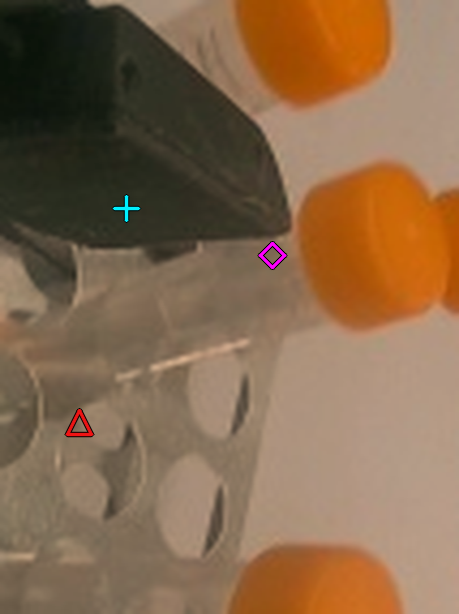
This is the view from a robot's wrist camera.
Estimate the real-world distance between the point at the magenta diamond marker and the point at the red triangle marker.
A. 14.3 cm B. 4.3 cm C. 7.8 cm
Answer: B.
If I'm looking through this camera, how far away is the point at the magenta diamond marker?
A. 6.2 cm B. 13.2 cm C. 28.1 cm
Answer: B.
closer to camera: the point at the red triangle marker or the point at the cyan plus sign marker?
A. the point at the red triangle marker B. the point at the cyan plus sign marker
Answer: B.
